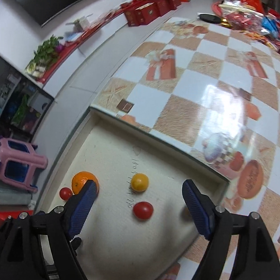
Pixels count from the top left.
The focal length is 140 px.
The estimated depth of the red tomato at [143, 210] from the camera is 5.3 in.
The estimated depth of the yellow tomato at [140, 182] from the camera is 5.8 in.
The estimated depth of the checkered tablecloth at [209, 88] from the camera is 7.4 in.
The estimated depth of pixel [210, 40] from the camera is 8.8 in.
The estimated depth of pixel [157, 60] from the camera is 9.1 in.
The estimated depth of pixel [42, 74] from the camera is 39.3 in.
